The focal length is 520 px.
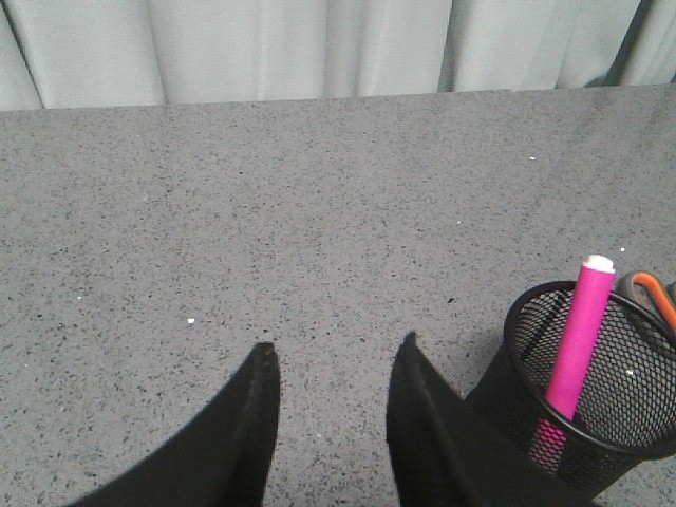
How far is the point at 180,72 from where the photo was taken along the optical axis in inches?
19.44

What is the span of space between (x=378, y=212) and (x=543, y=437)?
230mm

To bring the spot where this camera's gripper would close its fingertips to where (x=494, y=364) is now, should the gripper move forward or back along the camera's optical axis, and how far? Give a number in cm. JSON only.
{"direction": "forward", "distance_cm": 15.1}

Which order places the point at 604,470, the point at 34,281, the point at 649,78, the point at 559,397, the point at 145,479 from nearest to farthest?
the point at 145,479 → the point at 604,470 → the point at 559,397 → the point at 34,281 → the point at 649,78

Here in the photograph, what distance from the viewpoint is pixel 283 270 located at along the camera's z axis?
0.373 metres

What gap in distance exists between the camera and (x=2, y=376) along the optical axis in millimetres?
295

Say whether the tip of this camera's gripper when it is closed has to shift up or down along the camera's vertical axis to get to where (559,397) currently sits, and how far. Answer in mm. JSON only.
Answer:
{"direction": "down", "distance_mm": 46}

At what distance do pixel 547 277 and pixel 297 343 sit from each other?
0.661 ft

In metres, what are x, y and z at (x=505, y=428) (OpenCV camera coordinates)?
(0.081, 0.095, 0.256)

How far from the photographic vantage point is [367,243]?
40.2 cm

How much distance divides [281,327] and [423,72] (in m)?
0.345

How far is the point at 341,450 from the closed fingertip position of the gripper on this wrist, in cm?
19.4

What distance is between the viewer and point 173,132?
0.467 metres

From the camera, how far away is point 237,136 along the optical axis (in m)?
0.475

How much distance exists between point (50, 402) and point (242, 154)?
0.808 feet

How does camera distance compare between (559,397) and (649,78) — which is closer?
(559,397)

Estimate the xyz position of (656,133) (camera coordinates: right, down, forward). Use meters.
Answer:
(0.344, -0.107, 0.570)

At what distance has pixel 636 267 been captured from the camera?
421mm

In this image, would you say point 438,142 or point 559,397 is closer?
point 559,397

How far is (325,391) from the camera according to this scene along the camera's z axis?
31.2 centimetres

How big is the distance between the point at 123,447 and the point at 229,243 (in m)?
0.154

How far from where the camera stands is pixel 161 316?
33.5 centimetres

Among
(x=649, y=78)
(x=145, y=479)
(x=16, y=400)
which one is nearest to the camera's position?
(x=145, y=479)

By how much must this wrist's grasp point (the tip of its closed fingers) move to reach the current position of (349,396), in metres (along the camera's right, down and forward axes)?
(0.007, 0.065, 0.196)

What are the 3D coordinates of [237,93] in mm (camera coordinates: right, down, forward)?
(-100, -137, 515)

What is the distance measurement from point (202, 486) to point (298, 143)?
43.2 centimetres

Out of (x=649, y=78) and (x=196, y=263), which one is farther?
(x=649, y=78)
